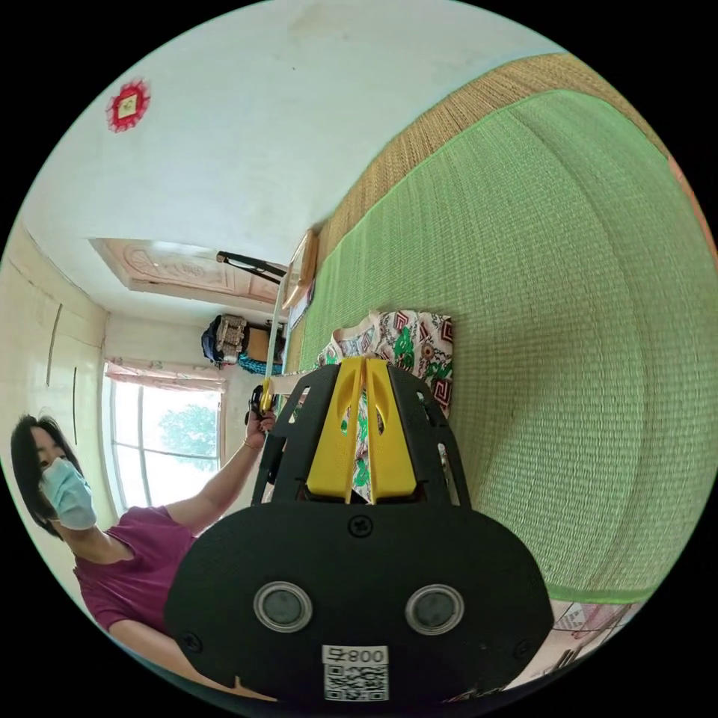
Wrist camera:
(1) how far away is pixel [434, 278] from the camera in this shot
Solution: 324 millimeters from the camera.
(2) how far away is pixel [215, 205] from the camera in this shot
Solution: 706 millimeters from the camera.
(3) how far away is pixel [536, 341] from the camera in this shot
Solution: 181 millimeters from the camera.
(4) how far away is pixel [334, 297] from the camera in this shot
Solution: 686 millimeters from the camera.
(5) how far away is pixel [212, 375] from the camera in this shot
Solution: 2708 millimeters from the camera.
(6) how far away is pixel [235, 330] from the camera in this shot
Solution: 2249 millimeters from the camera.
